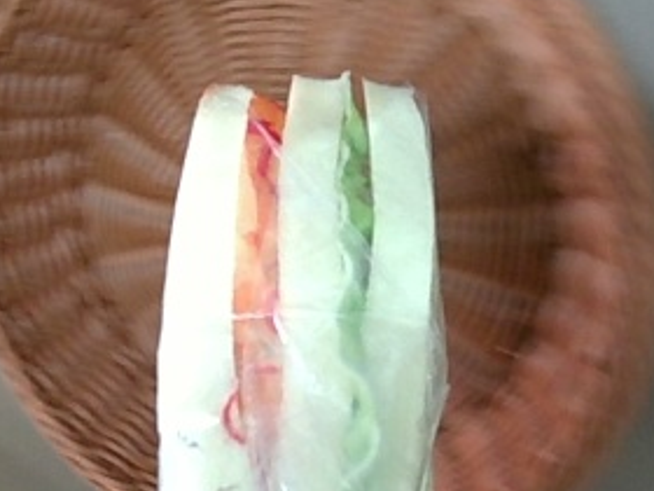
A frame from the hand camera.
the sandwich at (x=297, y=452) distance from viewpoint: 15.3 centimeters.
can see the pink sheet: N.
